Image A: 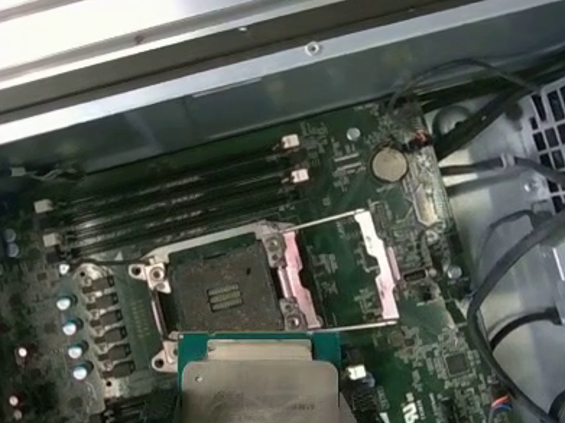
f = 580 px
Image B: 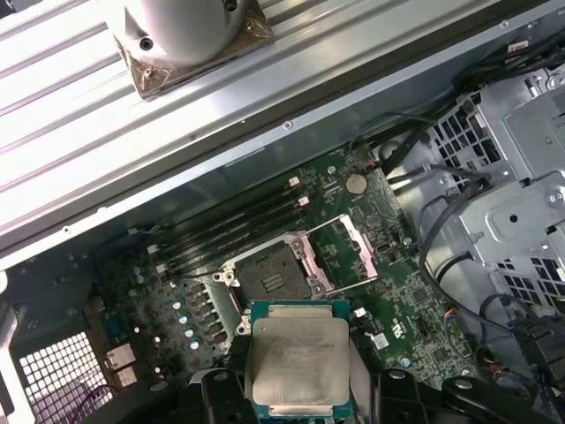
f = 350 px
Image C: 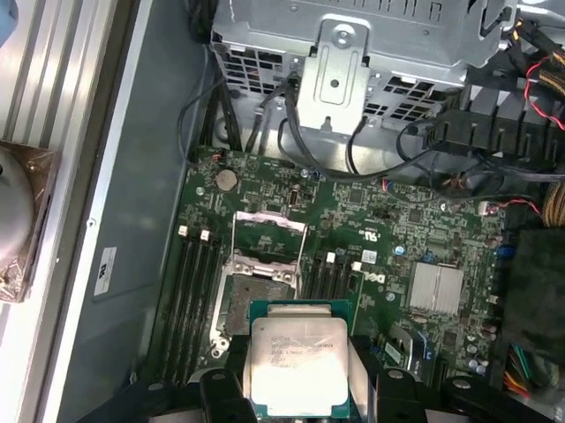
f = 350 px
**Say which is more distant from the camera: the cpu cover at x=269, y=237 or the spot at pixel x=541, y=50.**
cpu cover at x=269, y=237

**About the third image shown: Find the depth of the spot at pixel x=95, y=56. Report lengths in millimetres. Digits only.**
368

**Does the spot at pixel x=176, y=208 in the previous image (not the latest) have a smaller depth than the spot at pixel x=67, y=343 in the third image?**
no

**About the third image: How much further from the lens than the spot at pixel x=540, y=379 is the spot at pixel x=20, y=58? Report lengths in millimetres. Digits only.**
97

